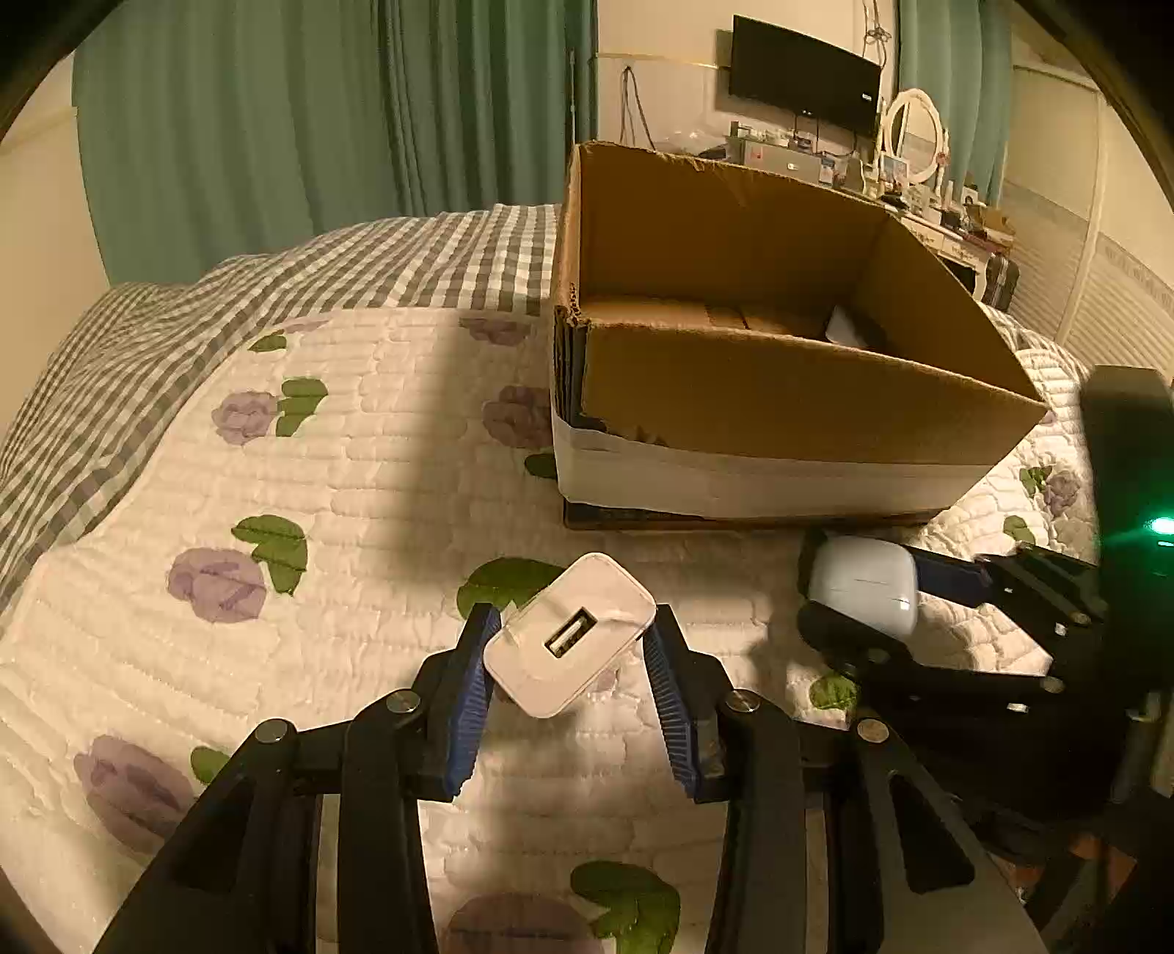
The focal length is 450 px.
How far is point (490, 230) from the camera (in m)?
0.363
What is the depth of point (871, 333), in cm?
22.8
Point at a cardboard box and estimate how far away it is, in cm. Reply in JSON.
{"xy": [698, 279], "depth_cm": 27.1}
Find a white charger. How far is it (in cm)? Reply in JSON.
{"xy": [572, 630], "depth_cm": 10.1}
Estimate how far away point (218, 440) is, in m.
0.186
